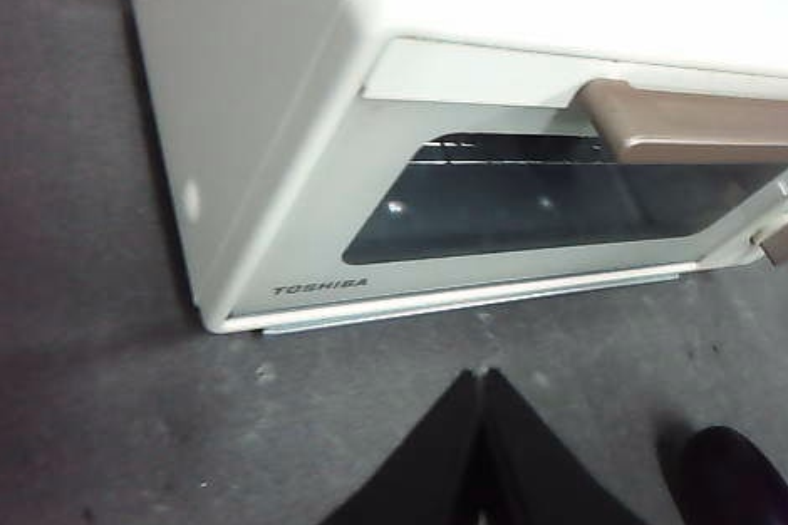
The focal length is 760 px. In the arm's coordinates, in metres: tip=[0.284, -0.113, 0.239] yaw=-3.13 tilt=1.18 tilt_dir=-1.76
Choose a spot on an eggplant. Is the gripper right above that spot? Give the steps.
Eggplant: at (758, 517)
Where the gripper would land: below the picture
Gap right in the picture ≈ 0.228 m
Gap up in the picture ≈ 0.083 m
Picture right, in the arm's axes = (cos(yaw), sin(yaw)) = (cos(-3.13), sin(-3.13)) = (-1.000, -0.012)
Picture up, in the arm's axes = (-sin(yaw), cos(yaw)) = (0.012, -1.000)
Move = gap right × picture right + gap up × picture up = 0.228 × (-1.000, -0.012) + 0.083 × (0.012, -1.000) = (-0.227, -0.086) m
Target = tip + move = (0.284, -0.113) + (-0.227, -0.086) = (0.057, -0.199) m
Distance to move = √((-0.227)² + (-0.086)²) = 0.243 m
Lined up (within 0.02 m)? 0.243 ≥ 0.02, so no
